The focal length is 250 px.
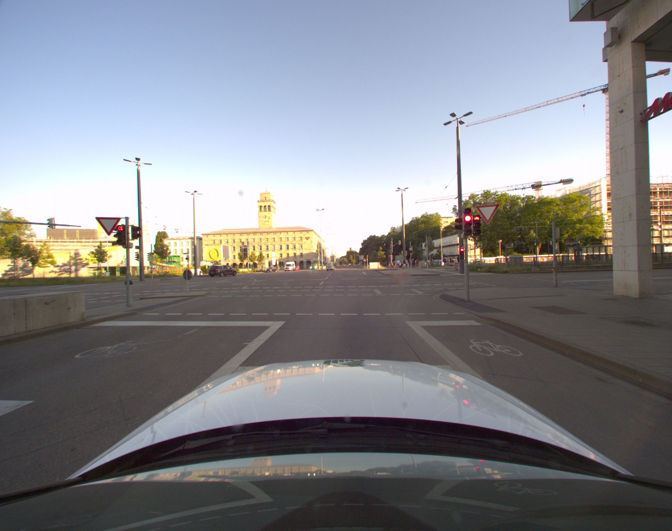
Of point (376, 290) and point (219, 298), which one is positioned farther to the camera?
point (376, 290)

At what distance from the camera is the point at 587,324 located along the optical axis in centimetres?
575

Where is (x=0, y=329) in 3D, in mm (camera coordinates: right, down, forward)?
(-6880, 1308, 5083)

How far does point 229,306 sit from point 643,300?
47.2 feet

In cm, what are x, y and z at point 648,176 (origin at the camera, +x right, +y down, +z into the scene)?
(1108, -310, 907)

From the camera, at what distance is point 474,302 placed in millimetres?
9211

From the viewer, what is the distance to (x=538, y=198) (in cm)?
7856

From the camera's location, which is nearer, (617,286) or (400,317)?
(400,317)

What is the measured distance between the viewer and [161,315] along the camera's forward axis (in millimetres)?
7794

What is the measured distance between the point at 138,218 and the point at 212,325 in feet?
107

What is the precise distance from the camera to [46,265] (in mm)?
53915

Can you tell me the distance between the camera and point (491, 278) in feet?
62.6

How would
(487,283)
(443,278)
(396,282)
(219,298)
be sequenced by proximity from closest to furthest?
(219,298)
(487,283)
(396,282)
(443,278)

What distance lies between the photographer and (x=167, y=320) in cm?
709

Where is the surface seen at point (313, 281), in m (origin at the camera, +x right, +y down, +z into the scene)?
(-2.31, 1.43, 21.42)

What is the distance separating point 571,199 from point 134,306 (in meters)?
89.2

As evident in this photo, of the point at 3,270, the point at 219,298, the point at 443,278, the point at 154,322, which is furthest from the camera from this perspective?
the point at 3,270

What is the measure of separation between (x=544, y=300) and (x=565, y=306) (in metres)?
1.21

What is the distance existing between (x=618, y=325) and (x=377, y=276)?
19.4 meters

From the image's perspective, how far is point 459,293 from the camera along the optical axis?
1223cm

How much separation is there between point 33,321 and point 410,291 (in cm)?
1317

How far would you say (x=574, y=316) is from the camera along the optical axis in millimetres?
6690

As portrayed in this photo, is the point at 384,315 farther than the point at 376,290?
No
